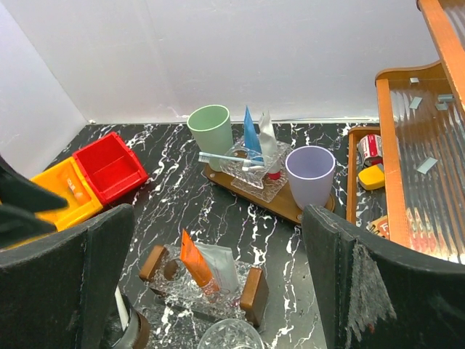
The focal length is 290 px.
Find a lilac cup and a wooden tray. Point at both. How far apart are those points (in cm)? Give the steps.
Lilac cup: pixel (310, 163), depth: about 49.6 cm
Wooden tray: pixel (283, 205), depth: about 54.3 cm
Difference in the image plane: about 8.6 cm
Depth difference = 54.3 - 49.6 = 4.7 cm
Distance = sqrt(difference in the image plane^2 + depth difference^2) = sqrt(8.6^2 + 4.7^2) = 9.8 cm
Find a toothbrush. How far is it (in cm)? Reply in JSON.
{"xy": [204, 156], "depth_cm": 50.6}
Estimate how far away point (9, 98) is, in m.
0.781
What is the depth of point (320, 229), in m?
0.121
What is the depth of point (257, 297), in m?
0.400
